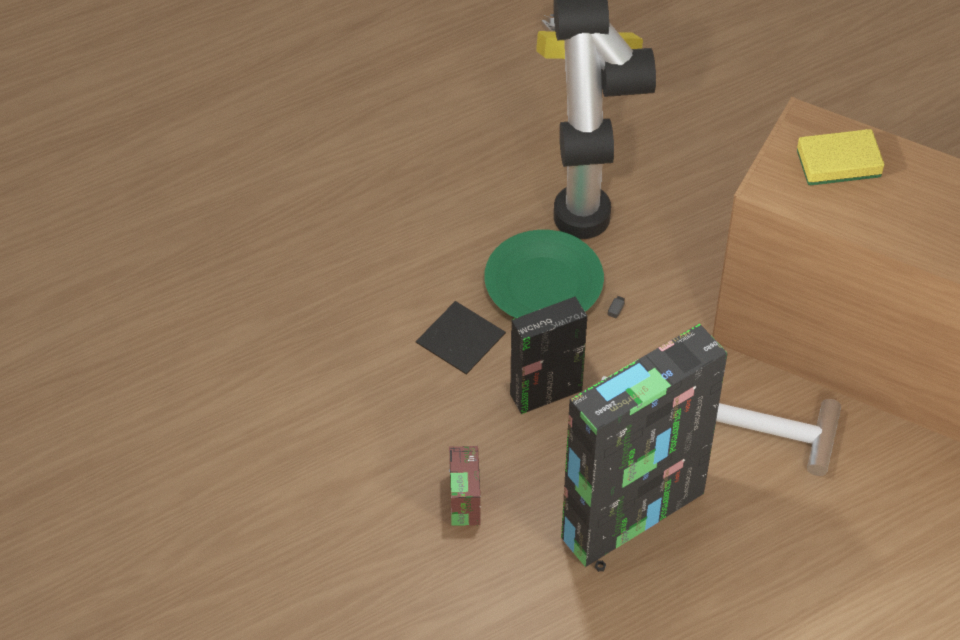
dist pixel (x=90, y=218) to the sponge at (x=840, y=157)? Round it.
1.1 metres.

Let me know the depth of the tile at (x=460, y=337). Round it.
2.8 metres.

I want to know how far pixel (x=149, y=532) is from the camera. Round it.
2.6 metres.

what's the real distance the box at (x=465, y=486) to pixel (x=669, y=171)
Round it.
0.7 metres.

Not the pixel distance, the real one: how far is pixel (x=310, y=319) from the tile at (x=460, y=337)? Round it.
0.2 metres.

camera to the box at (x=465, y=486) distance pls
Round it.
2.6 metres.

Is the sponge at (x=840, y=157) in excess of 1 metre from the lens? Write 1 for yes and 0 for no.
1

